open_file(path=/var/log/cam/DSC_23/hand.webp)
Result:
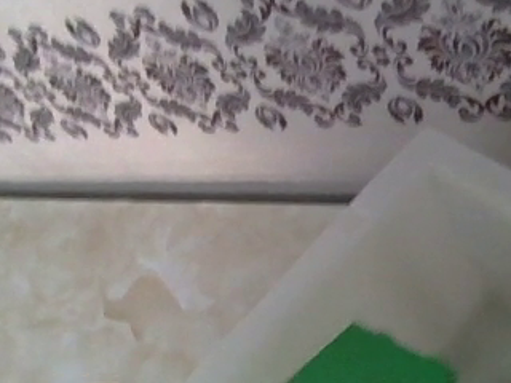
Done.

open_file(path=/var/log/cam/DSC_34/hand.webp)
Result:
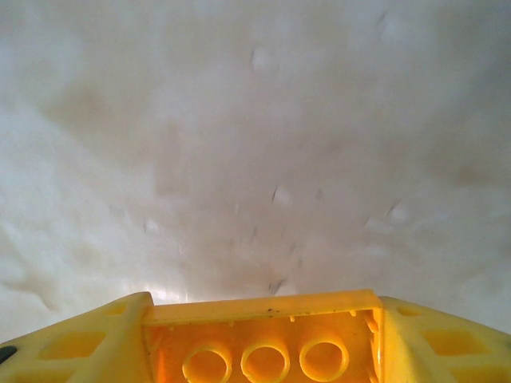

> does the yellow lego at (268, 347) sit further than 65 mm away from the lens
yes
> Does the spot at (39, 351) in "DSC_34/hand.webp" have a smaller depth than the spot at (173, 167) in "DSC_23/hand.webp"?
yes
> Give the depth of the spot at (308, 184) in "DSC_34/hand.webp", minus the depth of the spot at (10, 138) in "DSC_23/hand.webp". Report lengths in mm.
-238
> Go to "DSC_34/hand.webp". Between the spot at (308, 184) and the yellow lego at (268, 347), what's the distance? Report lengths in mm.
64
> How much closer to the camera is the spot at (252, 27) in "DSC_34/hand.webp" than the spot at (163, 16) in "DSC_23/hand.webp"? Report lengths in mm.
112
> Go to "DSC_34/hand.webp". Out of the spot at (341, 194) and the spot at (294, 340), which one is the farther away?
spot at (341, 194)
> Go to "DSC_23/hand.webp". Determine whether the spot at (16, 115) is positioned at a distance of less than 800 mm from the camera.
yes
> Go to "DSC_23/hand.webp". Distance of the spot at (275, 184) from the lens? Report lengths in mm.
300
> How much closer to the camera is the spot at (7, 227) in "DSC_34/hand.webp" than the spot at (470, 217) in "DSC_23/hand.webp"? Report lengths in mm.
31
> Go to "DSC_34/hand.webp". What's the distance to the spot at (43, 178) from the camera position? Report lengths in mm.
132
